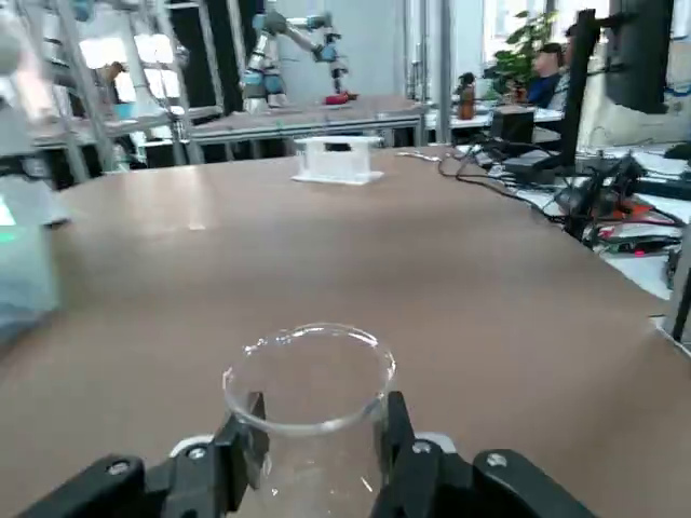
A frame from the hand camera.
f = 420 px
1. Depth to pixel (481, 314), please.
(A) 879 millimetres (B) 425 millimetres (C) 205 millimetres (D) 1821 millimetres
B
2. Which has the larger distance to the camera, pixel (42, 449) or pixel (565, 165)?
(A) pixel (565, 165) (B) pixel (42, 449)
A
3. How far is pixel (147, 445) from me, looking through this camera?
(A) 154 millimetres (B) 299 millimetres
B
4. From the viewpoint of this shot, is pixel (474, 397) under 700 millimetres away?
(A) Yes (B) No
A
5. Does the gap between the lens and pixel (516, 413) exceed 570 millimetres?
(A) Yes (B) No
B
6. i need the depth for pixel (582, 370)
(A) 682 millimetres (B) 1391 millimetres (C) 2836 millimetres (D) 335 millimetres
D
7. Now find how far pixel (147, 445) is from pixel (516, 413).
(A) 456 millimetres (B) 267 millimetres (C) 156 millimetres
B
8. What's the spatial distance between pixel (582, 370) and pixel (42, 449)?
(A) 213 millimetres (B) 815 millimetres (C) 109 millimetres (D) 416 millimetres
D
